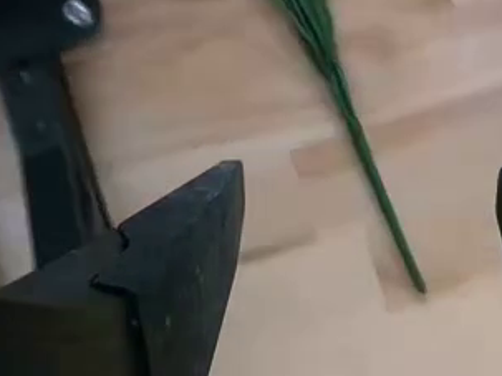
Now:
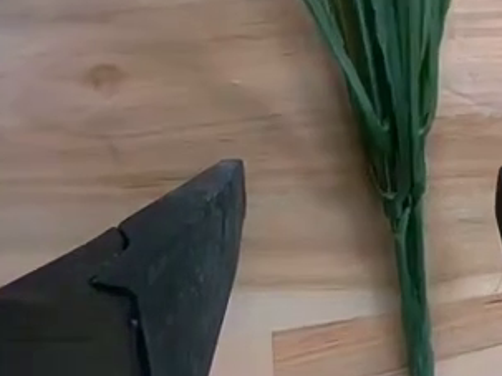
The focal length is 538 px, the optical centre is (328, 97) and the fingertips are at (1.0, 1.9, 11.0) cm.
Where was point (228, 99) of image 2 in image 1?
[245, 43]
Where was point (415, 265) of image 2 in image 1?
[350, 108]
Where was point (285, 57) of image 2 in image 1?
[265, 21]
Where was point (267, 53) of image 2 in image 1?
[257, 21]
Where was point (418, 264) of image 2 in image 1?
[351, 107]
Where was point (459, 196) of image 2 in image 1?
[362, 68]
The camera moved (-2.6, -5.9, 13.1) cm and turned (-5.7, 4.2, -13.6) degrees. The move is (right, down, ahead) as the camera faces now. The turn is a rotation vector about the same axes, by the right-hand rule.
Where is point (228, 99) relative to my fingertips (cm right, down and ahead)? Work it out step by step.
Same point in image 1: (245, 43)
Lens distortion: small
Without the rotation = (245, 43) rotated by (5.7, -4.2, 13.6) degrees = (225, -36)
Parallax in y = -36 - 99 = -135 px
Pixels from centre = -36 - 97 = -133 px
Depth = (focal length × move down - pixels from centre × move ahead) / parallax = (538 × (-5.9) - (-133) × 13.1) / (-135) = (-3174.2 - (-1742.3)) / (-135) = -1431.9 / (-135) = 10.6 cm
Right of the camera = (x - centre x) × depth / focal length = (228 - 328) × 10.6 / 538 = -2.0 cm
Down from the camera = (y - centre y) × depth / focal length = (99 - 97) × 10.6 / 538 = 0.0 cm
From the fingertips = (right, down, depth) - fingertips = (-2.0, 0.0, 10.6) - (1.0, 1.9, 11.0) = (-3.0, -1.9, -0.4) cm
Between the fingers? no
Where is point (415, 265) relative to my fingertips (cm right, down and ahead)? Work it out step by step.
Same point in image 1: (350, 108)
Lens distortion: small
Without the rotation = (350, 108) rotated by (5.7, -4.2, 13.6) degrees = (314, 55)
Parallax in y = 55 - 265 = -210 px
Pixels from centre = 55 - 97 = -42 px
Depth = (focal length × move down - pixels from centre × move ahead) / parallax = (538 × (-5.9) - (-42) × 13.1) / (-210) = (-3174.2 - (-550.2)) / (-210) = -2624 / (-210) = 12.5 cm
Right of the camera = (x - centre x) × depth / focal length = (415 - 328) × 12.5 / 538 = 2.0 cm
Down from the camera = (y - centre y) × depth / focal length = (265 - 97) × 12.5 / 538 = 3.9 cm
From the fingertips = (right, down, depth) - fingertips = (2.0, 3.9, 12.5) - (1.0, 1.9, 11.0) = (1.0, 2.0, 1.5) cm
Between the fingers? no
